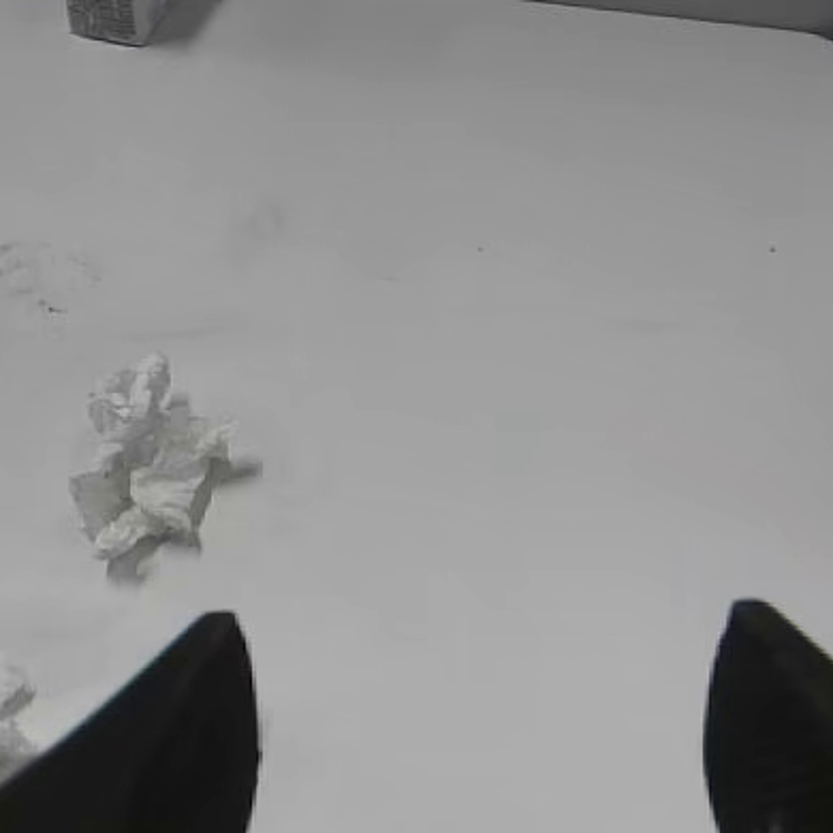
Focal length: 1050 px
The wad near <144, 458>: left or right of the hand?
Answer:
left
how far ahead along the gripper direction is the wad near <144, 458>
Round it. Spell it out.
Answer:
twenty-four centimetres
